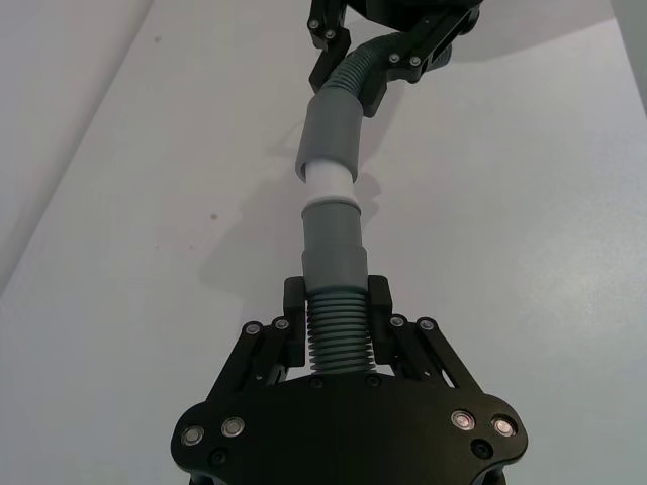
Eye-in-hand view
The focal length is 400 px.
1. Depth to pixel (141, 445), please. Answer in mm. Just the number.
206
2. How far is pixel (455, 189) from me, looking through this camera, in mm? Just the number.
305
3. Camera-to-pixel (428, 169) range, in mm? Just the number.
318
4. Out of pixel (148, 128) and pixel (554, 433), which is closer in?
pixel (554, 433)
